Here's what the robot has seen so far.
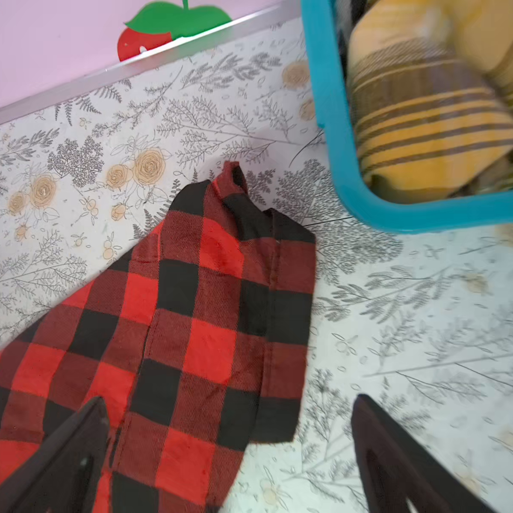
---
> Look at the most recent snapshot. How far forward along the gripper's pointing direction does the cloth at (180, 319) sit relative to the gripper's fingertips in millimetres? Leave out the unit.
135
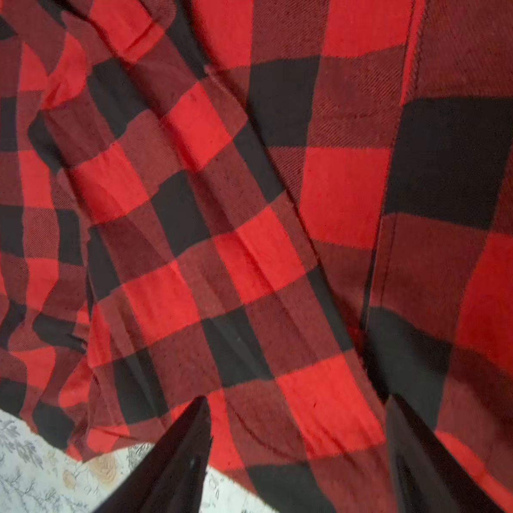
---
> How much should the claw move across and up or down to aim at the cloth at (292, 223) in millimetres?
left by 1, up by 37
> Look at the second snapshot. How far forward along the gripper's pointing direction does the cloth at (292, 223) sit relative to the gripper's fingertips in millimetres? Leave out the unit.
66
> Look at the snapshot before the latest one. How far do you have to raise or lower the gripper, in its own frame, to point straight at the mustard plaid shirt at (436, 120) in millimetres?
up by 77
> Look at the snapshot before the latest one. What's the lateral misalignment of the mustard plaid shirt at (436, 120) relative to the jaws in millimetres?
right by 108
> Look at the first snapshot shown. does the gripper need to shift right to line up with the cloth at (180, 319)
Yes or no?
No.
